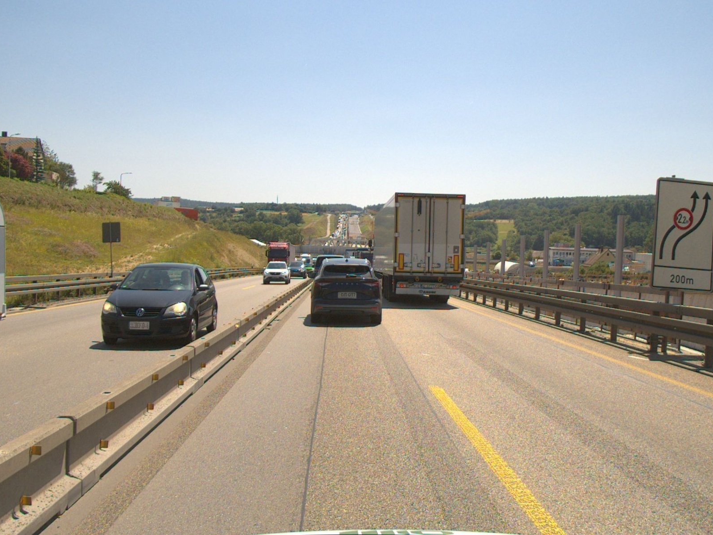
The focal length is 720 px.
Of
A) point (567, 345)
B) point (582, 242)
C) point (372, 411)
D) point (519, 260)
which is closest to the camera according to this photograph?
point (372, 411)

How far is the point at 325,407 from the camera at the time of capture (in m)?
7.66

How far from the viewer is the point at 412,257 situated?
26.0 metres

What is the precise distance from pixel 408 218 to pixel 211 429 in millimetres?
19861

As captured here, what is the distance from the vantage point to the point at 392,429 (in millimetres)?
6704

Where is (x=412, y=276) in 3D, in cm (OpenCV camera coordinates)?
(204, 32, 2602)

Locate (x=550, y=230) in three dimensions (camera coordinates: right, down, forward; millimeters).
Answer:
(10233, -1841, 37900)

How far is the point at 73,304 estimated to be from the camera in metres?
24.3

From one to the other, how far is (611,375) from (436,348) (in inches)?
139

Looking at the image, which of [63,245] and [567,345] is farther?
[63,245]

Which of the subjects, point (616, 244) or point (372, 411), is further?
point (616, 244)

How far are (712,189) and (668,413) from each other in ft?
24.5

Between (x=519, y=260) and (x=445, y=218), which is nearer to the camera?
(x=445, y=218)

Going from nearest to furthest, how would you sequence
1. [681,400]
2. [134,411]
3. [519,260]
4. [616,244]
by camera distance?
[134,411] < [681,400] < [616,244] < [519,260]

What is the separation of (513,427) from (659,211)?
25.9 ft

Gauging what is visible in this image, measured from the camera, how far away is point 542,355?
12.4 meters

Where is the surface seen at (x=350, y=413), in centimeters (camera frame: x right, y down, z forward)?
(-7, 144, 742)

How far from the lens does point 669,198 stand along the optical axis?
13.6 m

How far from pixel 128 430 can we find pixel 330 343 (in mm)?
7834

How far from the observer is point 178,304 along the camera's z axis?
13.5 metres

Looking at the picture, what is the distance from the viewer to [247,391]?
8647mm

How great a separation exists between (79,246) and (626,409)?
5760 cm

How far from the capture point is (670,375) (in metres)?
10.4
